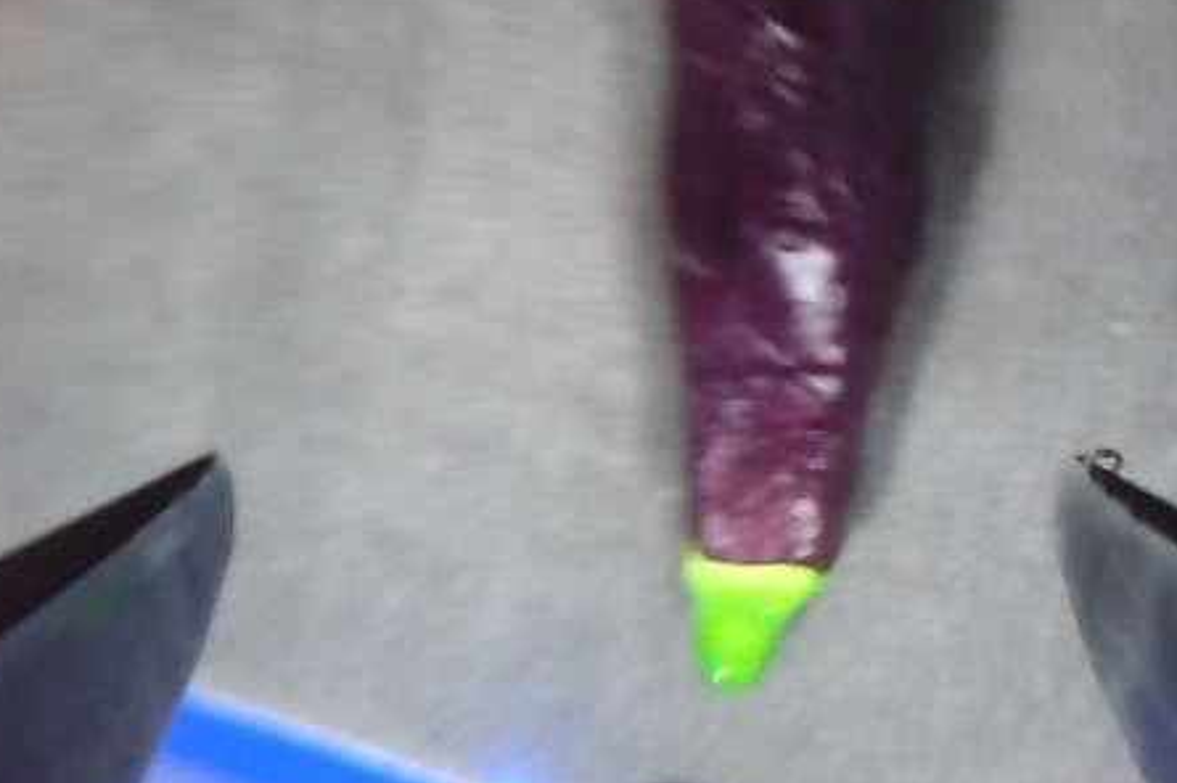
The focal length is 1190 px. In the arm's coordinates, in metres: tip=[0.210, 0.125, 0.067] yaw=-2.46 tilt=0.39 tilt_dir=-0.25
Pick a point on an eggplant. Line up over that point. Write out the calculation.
Eggplant: pixel (794, 128)
Spot straight below the gripper: (709, 431)
Error right in the image ≈ 0.011 m
Error up in the image ≈ 0.041 m
Image right, in the arm's axes = (cos(yaw), sin(yaw)) = (cos(-2.46), sin(-2.46)) = (-0.777, -0.630)
Image up, in the arm's axes = (-sin(yaw), cos(yaw)) = (0.630, -0.777)
Move = error right × image right + error up × image up = 0.011 × (-0.777, -0.630) + 0.041 × (0.630, -0.777) = (0.017, -0.039) m
Goal = tip + move = (0.210, 0.125) + (0.017, -0.039) = (0.227, 0.086) m
Length of the move = √(0.017² + (-0.039)²) = 0.043 m
Lined up before moving (within 0.02 m)? 0.043 ≥ 0.02, so no
